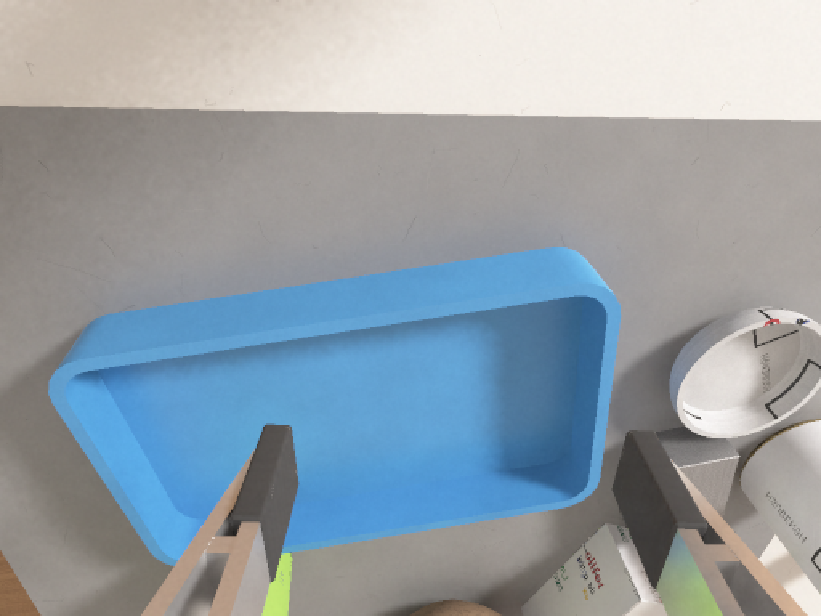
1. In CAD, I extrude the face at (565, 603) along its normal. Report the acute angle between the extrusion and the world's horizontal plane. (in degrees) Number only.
0
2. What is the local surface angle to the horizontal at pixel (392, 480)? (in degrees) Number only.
2
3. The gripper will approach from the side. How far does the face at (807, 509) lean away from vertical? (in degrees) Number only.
0
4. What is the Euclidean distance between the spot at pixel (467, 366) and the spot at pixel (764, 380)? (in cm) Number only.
17
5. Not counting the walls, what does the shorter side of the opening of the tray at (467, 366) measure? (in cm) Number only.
13
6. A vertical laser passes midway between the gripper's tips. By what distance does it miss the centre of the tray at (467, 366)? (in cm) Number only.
10
